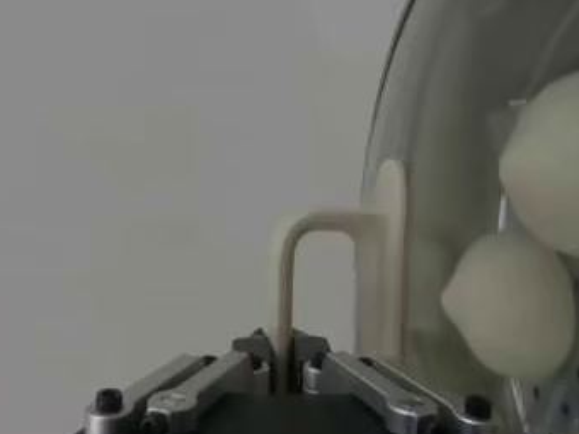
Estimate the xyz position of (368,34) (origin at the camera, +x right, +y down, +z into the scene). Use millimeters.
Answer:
(68, -159, 490)

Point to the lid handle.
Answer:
[285,276]

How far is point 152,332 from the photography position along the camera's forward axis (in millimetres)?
488

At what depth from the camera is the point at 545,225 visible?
255 millimetres

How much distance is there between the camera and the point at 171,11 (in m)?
0.466

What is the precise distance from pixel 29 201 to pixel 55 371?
150 mm

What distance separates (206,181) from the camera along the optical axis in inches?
19.42

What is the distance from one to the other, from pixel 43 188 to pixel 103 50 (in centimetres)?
13.0

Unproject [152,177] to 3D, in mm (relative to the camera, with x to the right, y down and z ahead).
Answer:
(-122, -35, 488)

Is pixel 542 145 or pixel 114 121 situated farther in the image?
pixel 114 121

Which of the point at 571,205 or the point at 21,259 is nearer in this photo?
the point at 571,205

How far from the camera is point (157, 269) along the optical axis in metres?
0.489

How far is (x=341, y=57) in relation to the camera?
487mm

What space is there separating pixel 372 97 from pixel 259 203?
0.136 metres

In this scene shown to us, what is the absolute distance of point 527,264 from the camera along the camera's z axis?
278 millimetres

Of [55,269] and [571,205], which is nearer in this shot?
[571,205]

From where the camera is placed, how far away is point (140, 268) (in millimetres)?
488

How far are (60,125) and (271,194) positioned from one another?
19.3 centimetres
